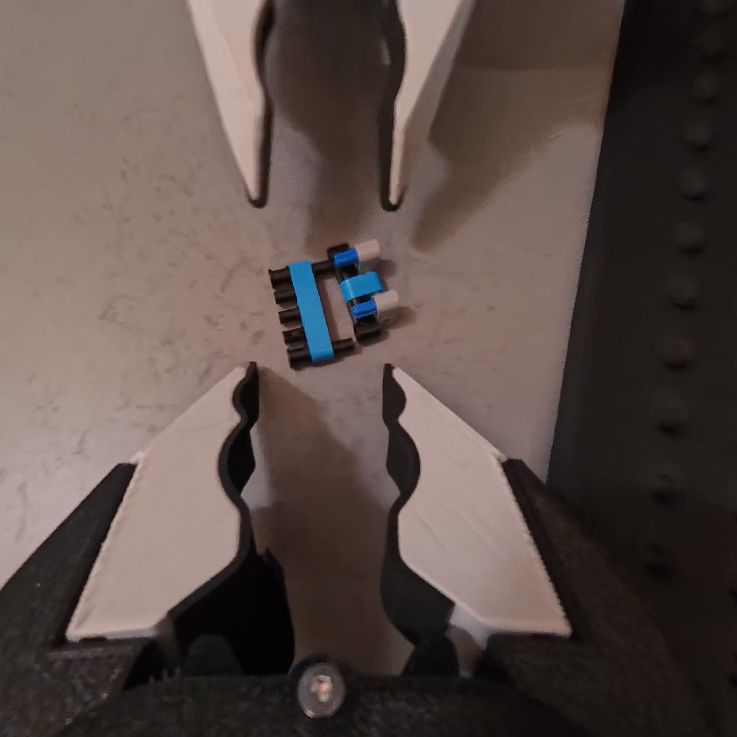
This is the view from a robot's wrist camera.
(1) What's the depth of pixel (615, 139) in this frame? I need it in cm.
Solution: 19.2 cm, roughly.
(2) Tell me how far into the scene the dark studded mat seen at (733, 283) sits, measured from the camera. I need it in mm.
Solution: About 160 mm.
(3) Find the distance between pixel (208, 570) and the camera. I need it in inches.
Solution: Close to 2.5 in.
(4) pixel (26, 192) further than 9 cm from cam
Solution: yep
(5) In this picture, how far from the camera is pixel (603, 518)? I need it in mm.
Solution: 133 mm or so.
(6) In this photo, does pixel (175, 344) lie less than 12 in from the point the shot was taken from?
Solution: yep
